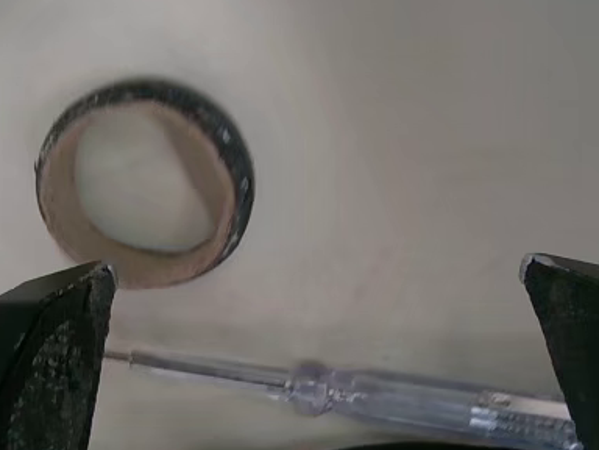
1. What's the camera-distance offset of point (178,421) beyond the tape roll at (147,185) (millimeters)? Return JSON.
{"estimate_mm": 24}
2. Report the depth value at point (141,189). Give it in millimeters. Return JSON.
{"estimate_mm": 125}
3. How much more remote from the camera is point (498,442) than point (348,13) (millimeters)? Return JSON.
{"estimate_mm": 26}
